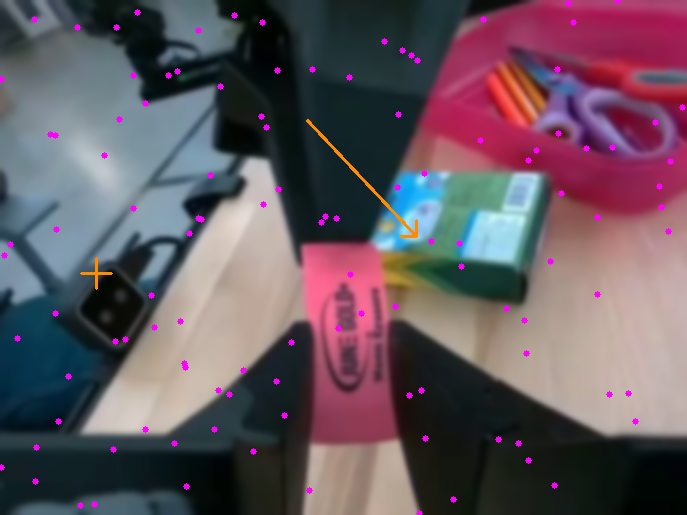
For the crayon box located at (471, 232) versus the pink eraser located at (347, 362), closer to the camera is the pink eraser.
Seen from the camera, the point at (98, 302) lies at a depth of 28.3 centimetres.
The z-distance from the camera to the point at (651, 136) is 27.2 centimetres.
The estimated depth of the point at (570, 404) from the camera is 19.8 centimetres.
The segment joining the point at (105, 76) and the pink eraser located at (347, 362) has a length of 513.0 centimetres.
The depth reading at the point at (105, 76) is 430.8 centimetres.
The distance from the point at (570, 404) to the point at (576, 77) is 24.4 centimetres.
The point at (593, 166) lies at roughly 24.5 centimetres from the camera.
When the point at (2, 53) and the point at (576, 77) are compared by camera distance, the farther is the point at (2, 53).
